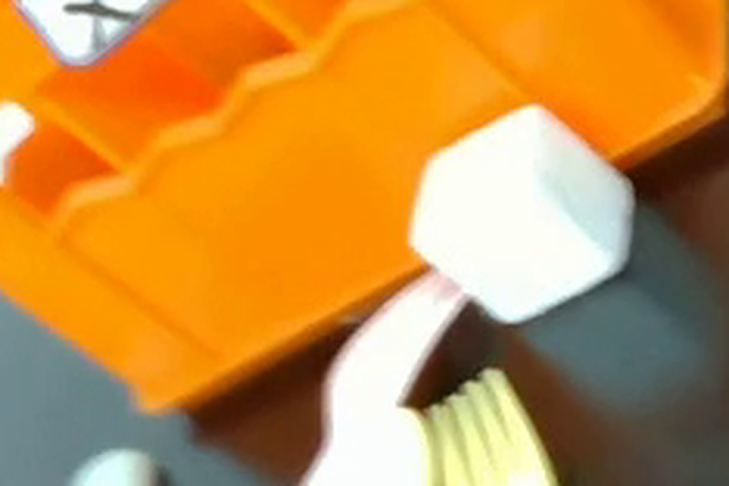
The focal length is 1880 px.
- Set the gripper width for the white cube at 524,213: how wide is it?
- 4.7 cm
- Please report the distance between the lens and the white cube at 524,213.
- 42.0 cm
